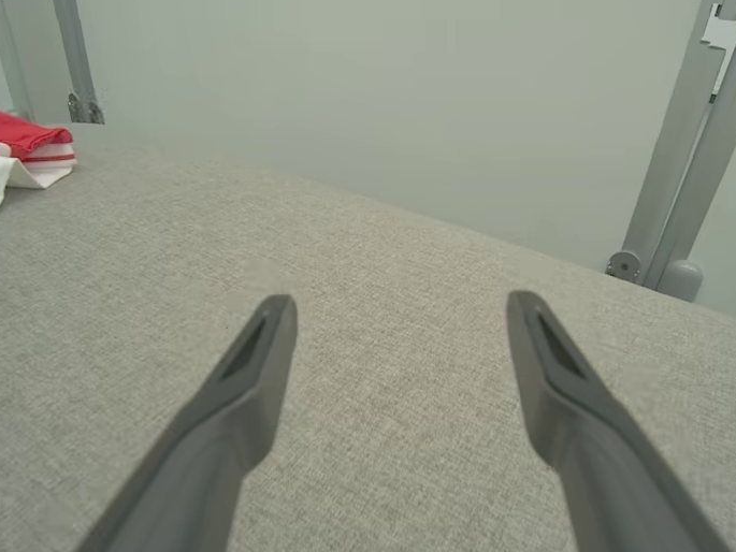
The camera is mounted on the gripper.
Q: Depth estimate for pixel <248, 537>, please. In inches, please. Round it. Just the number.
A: 6
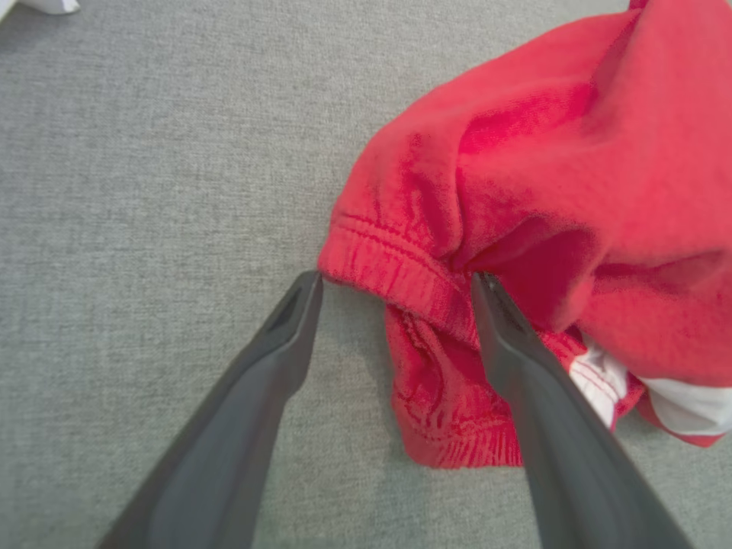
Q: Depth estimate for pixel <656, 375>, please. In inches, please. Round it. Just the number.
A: 4
